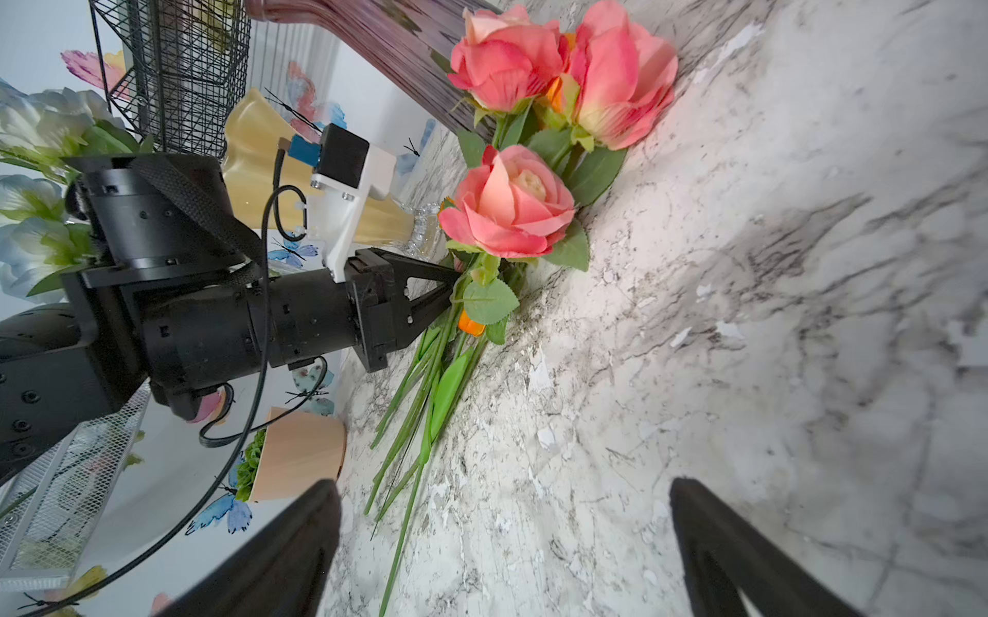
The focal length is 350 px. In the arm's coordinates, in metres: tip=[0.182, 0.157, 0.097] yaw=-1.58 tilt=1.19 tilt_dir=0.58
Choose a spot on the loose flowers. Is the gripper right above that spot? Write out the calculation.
Loose flowers: pixel (447, 385)
Spot straight below the gripper: (685, 492)
Offset right in the picture ≈ -0.188 m
Offset up in the picture ≈ 0.070 m
Picture right, in the arm's axes = (cos(yaw), sin(yaw)) = (cos(-1.58), sin(-1.58)) = (-0.009, -1.000)
Picture up, in the arm's axes = (-sin(yaw), cos(yaw)) = (1.000, -0.009)
Move = offset right × picture right + offset up × picture up = -0.188 × (-0.009, -1.000) + 0.070 × (1.000, -0.009) = (0.072, 0.187) m
Goal = tip + move = (0.182, 0.157) + (0.072, 0.187) = (0.254, 0.344) m
Length of the move = √(0.072² + 0.187²) = 0.200 m
Lined up (within 0.02 m)? 0.200 ≥ 0.02, so no
